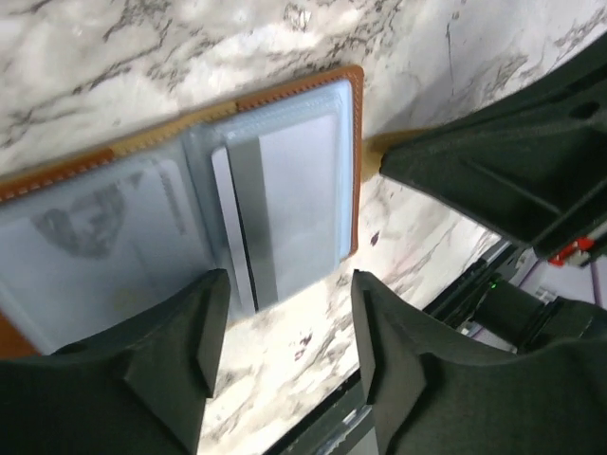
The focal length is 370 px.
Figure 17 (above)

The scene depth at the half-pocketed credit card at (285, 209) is 15.5 cm.
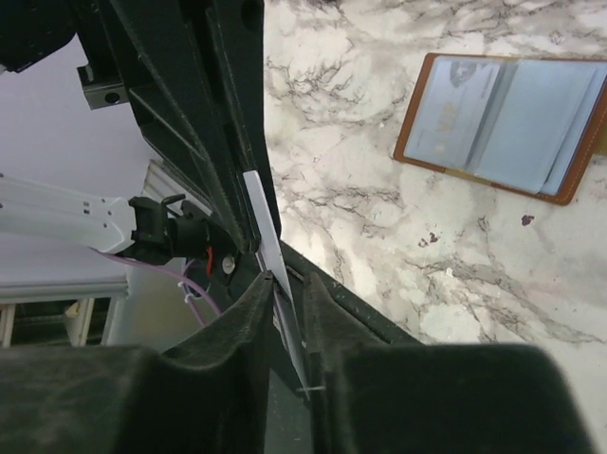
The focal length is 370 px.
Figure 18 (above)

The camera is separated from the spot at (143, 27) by 10.6 cm.
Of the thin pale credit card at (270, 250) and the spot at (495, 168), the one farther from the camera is the spot at (495, 168).
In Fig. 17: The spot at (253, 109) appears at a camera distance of 13.2 cm.
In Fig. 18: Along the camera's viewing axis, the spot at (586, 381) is 26.0 cm out.
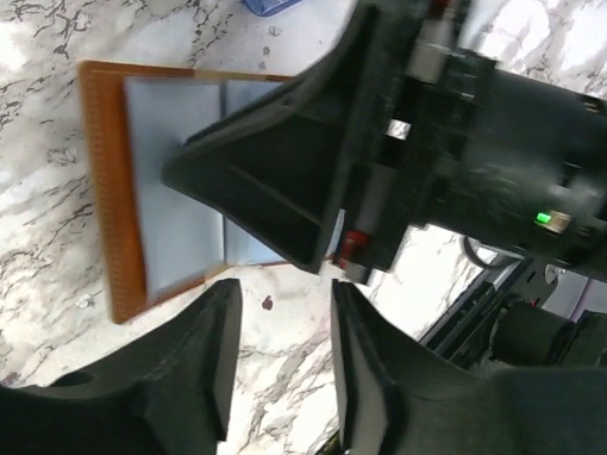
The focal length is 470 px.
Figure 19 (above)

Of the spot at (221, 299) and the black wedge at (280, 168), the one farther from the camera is the black wedge at (280, 168).
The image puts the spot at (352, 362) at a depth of 9.4 cm.
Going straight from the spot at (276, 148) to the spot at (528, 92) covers 8.1 cm.
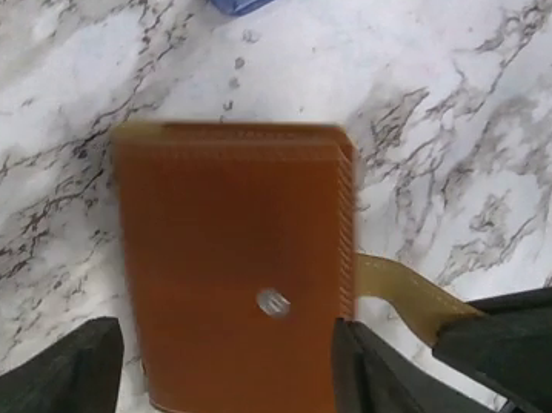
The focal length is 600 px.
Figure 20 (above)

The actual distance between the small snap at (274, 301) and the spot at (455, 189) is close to 16.5 cm.
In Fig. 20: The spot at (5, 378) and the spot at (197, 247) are 8.7 cm apart.
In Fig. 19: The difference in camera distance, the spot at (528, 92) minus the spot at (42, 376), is -7.9 cm.
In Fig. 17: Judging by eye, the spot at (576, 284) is 65.3 cm from the camera.
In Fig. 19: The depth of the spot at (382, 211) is 14.9 cm.
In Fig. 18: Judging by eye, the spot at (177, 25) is 11.0 cm from the camera.
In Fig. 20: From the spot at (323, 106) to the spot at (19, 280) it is 13.9 cm.
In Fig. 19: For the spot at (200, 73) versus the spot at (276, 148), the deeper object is the spot at (200, 73).
